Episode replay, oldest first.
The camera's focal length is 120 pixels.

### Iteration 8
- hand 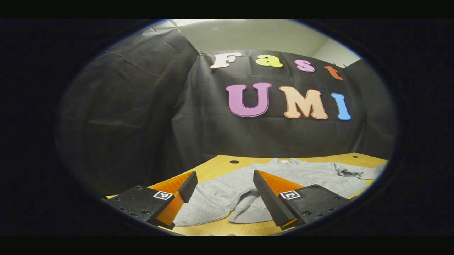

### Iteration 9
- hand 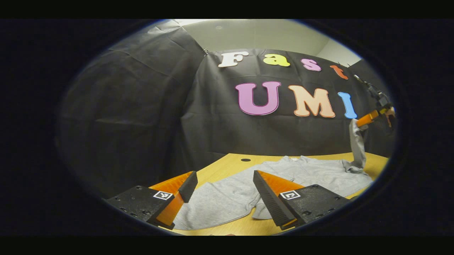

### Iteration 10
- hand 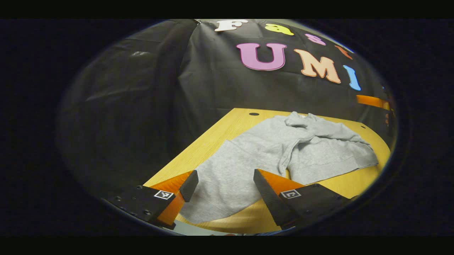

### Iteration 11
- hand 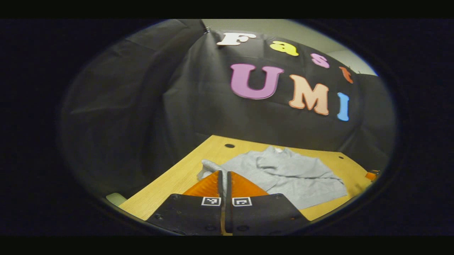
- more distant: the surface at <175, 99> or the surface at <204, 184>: the surface at <175, 99>
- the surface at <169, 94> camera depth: 65.9 centimeters
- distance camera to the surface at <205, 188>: 8.8 centimeters
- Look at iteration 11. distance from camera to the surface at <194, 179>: 32.3 centimeters
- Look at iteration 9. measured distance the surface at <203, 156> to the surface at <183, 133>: 24.7 centimeters
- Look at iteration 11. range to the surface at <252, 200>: 6.4 centimeters
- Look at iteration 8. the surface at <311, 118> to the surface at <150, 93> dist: 106.5 centimeters
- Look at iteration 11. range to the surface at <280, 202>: 5.7 centimeters
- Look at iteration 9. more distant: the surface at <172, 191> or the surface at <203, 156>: the surface at <203, 156>
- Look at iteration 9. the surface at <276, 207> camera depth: 6.1 centimeters
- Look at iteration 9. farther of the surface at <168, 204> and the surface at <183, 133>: the surface at <183, 133>
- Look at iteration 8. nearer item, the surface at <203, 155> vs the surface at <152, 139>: the surface at <152, 139>
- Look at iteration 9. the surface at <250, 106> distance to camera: 70.1 centimeters
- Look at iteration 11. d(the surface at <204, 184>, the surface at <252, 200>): 4.9 centimeters
